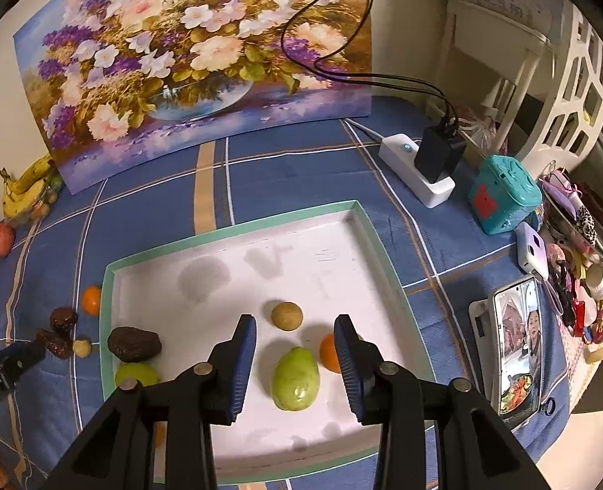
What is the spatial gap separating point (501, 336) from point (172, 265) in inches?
13.43

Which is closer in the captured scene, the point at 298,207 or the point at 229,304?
the point at 229,304

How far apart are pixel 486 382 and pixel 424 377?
0.277ft

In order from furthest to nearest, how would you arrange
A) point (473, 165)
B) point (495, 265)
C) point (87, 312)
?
point (473, 165) > point (495, 265) > point (87, 312)

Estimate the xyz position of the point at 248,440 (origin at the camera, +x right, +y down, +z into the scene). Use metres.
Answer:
(-0.044, 0.166, 0.165)

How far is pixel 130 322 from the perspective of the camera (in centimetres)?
21.7

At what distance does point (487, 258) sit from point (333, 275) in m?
0.201

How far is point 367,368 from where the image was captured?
76 mm

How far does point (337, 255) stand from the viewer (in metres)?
0.257

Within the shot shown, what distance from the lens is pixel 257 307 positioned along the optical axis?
0.229 meters

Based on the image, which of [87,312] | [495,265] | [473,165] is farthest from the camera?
[473,165]

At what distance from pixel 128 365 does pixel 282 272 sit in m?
0.177

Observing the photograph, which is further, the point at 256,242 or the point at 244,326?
the point at 256,242

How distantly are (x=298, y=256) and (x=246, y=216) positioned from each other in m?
0.077

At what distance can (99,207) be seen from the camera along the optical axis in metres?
0.306

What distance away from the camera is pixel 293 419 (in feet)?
0.576

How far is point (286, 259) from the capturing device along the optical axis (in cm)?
25.5

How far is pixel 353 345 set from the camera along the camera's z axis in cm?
8.9

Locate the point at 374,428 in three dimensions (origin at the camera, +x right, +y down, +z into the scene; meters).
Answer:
(0.065, 0.157, 0.169)

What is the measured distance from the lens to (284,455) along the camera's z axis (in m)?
0.158

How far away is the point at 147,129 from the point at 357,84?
1.145ft

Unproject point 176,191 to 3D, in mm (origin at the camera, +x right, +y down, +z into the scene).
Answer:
(-169, -74, 307)
